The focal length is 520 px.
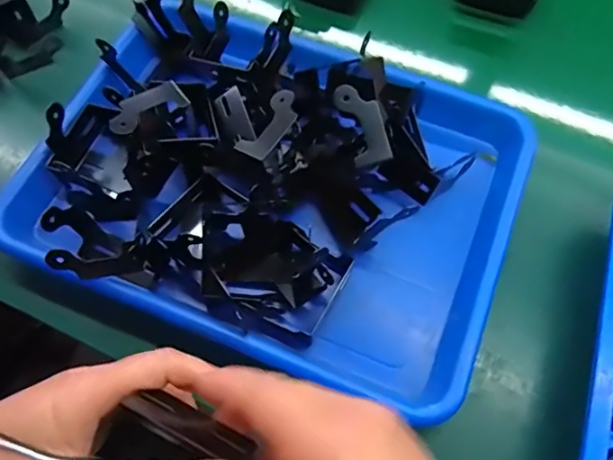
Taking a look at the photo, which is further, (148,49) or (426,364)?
(148,49)

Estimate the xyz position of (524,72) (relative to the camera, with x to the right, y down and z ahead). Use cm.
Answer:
(43.5, -31.2, 105.7)

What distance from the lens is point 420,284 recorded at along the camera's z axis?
1.169 feet

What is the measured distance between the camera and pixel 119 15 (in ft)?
1.624

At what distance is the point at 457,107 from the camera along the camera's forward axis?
40.2 centimetres

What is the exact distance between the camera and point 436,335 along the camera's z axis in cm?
34.0

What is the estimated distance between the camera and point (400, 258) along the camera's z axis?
1.194 ft

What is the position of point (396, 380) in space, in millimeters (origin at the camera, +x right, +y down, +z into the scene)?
(58, 97, 327)

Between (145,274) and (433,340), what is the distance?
0.641 ft

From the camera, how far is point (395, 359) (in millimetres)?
334

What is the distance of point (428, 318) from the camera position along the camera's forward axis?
0.346 m

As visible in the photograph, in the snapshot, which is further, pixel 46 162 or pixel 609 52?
pixel 609 52

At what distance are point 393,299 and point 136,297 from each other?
0.172 m

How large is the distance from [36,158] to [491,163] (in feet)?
1.096

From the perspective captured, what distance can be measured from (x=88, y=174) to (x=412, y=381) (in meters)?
0.287

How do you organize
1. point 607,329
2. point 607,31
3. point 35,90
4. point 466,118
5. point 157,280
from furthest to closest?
point 607,31
point 35,90
point 466,118
point 157,280
point 607,329

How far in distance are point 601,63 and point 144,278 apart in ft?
3.239

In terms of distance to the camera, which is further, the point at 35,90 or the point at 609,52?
the point at 609,52

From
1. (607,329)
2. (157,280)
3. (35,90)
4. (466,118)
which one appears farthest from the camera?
(35,90)

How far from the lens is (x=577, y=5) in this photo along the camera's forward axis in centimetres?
96.6

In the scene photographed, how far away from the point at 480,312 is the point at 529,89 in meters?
0.890

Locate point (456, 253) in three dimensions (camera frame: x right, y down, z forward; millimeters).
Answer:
(106, 17, 366)

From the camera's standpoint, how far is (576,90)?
1.029 meters
